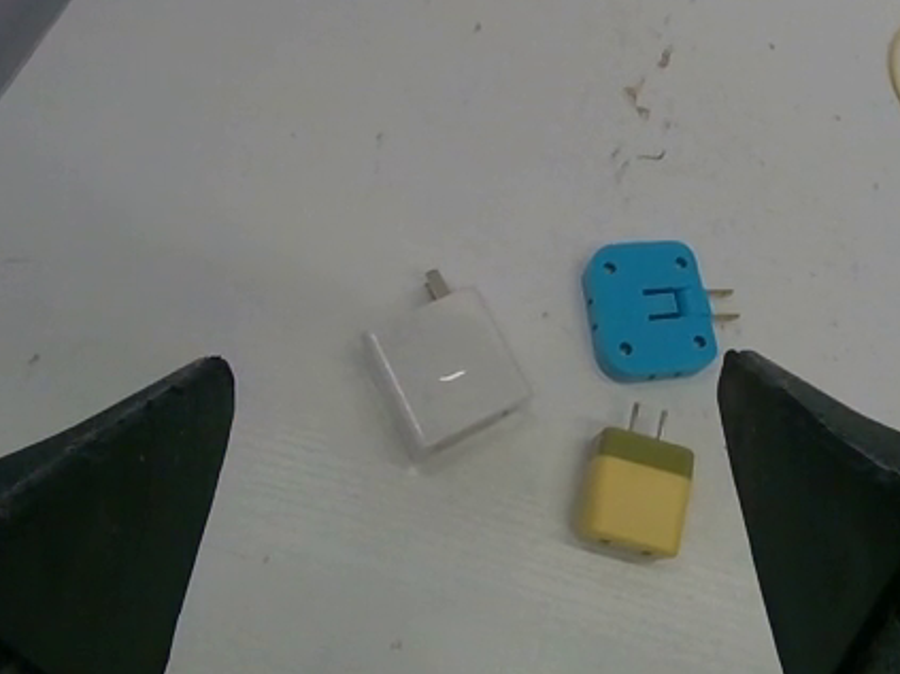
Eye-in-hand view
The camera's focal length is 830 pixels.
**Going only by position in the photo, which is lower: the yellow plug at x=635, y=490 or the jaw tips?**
the yellow plug at x=635, y=490

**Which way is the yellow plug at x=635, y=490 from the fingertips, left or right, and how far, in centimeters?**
right by 5.3 centimeters

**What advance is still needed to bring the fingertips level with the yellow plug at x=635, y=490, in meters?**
0.064 meters

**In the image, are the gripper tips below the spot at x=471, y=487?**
no

